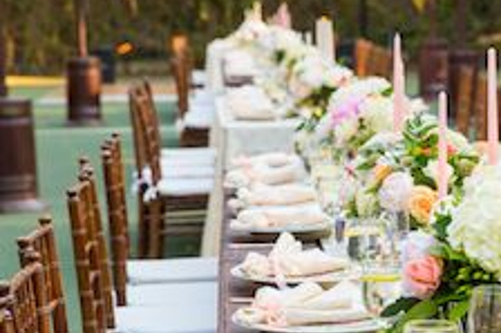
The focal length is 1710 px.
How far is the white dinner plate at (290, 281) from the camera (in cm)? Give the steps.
Opposite edges: (230, 271), (345, 277)
True size ≈ 24.8 cm
Size in pixels = √((345 − 230)² + (277 − 271)²) = 115 px
Depth = focal length × true size / size in pixels = 1710 × 24.8 / 115 = 368.8 cm
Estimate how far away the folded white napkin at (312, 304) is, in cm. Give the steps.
Opposite edges: (240, 310), (364, 302)
True size ≈ 23.4 cm
Size in pixels = √((364 − 240)² + (310 − 302)²) = 124 px
Depth = focal length × true size / size in pixels = 1710 × 23.4 / 124 = 322.7 cm
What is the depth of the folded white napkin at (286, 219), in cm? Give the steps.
Opposite edges: (230, 223), (329, 217)
True size ≈ 27.0 cm
Size in pixels = √((329 − 230)² + (223 − 217)²) = 99 px
Depth = focal length × true size / size in pixels = 1710 × 27.0 / 99 = 466.4 cm
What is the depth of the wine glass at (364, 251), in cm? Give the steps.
Opposite edges: (366, 219), (366, 276)
True size ≈ 11.1 cm
Size in pixels = 276 − 219 = 57 px
Depth = focal length × true size / size in pixels = 1710 × 11.1 / 57 = 333.0 cm
